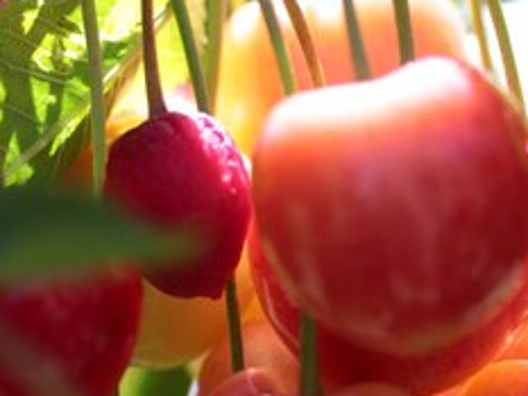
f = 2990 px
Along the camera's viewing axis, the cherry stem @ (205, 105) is 241 millimeters out.
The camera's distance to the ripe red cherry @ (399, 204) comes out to 210 millimeters.
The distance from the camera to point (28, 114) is 251 millimeters.
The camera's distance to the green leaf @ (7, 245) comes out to 183 millimeters.
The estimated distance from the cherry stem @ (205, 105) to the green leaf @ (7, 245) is 59 millimeters.
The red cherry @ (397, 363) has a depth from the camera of 237 millimeters.
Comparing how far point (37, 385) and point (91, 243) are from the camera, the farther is point (37, 385).
